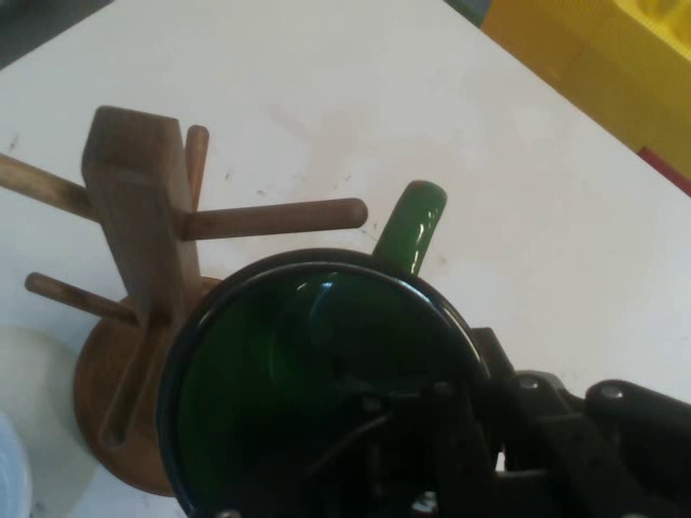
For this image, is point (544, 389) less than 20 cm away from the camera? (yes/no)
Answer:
yes
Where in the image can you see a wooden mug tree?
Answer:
(141, 206)
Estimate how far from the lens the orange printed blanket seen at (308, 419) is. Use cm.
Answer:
no orange printed blanket in view
